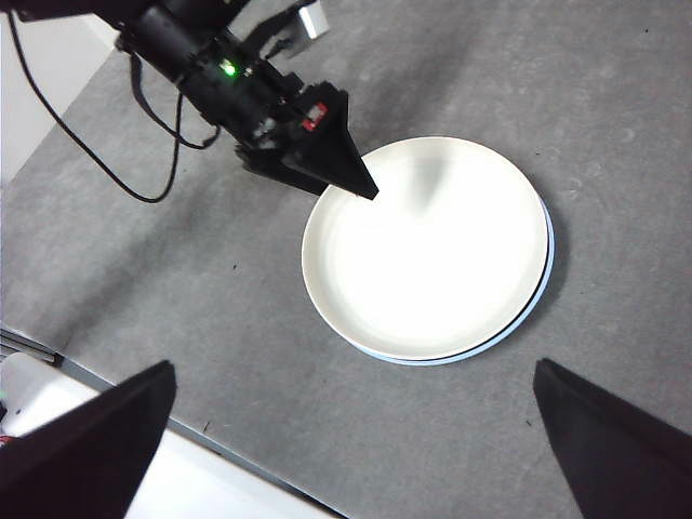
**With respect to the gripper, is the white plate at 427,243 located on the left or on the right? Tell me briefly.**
Right.

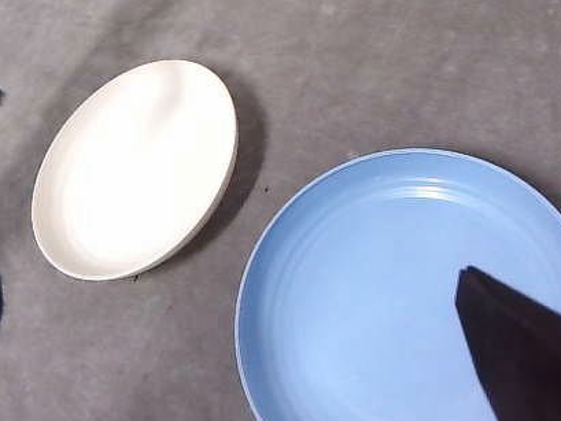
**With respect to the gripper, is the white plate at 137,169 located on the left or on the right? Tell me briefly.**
Left.

